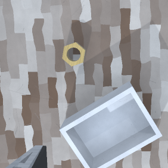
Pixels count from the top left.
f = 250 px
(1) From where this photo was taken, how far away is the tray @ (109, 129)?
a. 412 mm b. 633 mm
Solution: a
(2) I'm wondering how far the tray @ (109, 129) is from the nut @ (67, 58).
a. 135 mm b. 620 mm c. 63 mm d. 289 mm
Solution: a
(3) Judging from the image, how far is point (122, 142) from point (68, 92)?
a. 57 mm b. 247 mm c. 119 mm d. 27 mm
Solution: c
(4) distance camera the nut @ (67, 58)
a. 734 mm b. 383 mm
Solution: b
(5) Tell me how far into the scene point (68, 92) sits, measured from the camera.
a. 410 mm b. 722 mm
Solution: a
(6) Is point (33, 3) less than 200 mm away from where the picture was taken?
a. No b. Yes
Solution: a
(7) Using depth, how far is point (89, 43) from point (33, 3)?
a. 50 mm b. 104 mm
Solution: b
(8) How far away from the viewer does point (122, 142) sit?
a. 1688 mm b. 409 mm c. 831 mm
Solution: b
